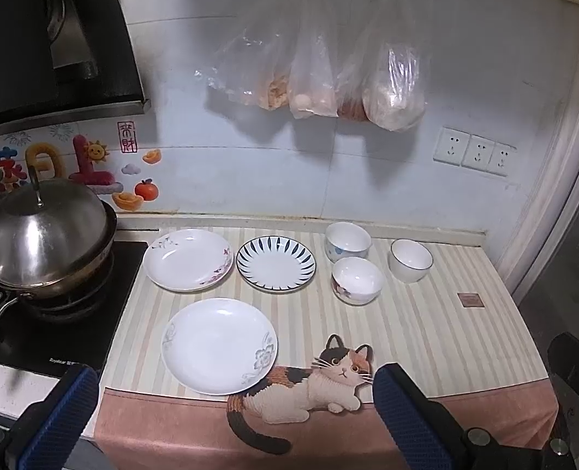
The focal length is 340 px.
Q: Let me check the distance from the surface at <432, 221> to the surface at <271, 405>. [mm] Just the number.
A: 680
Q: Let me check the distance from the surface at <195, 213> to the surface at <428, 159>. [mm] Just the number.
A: 612
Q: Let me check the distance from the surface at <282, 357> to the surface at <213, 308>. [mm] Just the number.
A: 173
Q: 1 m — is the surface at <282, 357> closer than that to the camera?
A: yep
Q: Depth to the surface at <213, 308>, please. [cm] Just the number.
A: 64.6
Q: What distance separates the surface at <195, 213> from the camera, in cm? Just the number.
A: 83.7
